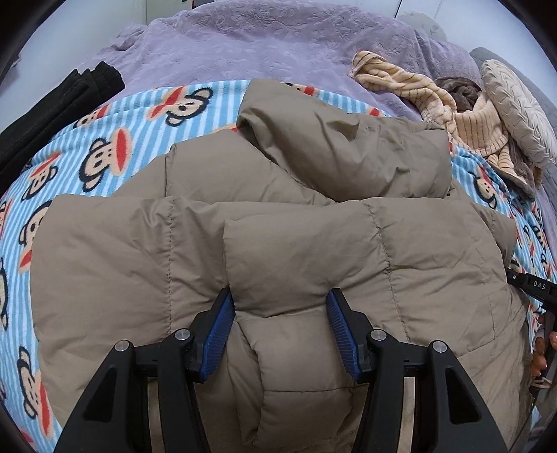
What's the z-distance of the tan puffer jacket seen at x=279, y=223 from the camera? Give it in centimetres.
10.5
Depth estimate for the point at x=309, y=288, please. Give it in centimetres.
10.2
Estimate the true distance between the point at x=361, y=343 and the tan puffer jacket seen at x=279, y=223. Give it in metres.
0.067
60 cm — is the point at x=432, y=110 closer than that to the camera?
Yep
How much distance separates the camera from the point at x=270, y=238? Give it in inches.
4.0
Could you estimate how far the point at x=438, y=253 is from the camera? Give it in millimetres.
111
